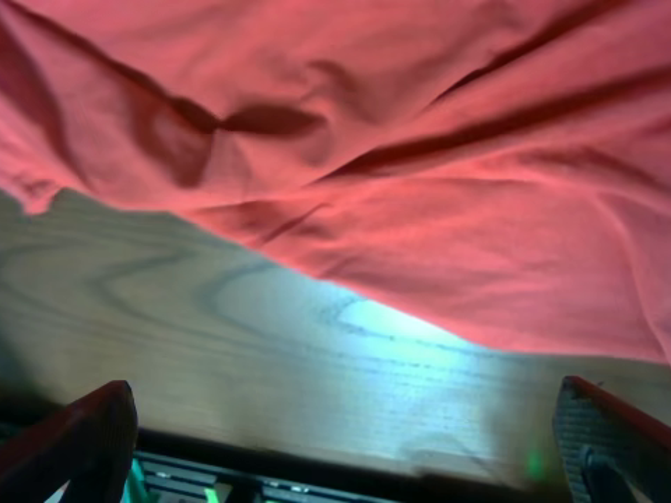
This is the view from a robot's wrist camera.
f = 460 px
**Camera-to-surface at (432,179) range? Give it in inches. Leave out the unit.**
10.0

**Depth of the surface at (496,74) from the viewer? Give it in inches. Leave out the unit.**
8.7

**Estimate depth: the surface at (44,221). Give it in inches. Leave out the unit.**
13.7

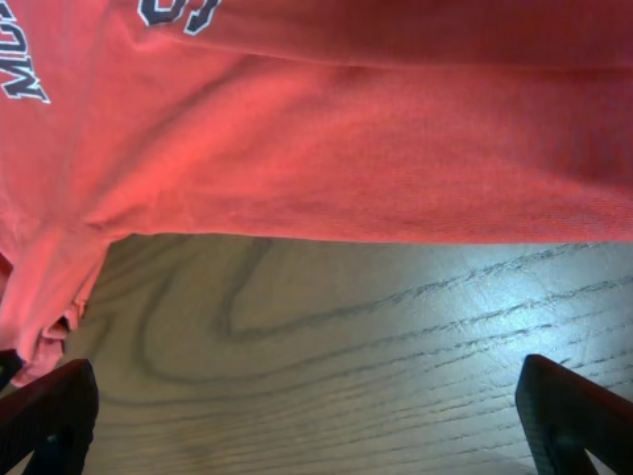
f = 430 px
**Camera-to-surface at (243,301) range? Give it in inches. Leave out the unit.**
9.2

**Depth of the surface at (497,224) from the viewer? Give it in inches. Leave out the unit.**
6.2

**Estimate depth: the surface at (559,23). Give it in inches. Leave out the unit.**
5.2

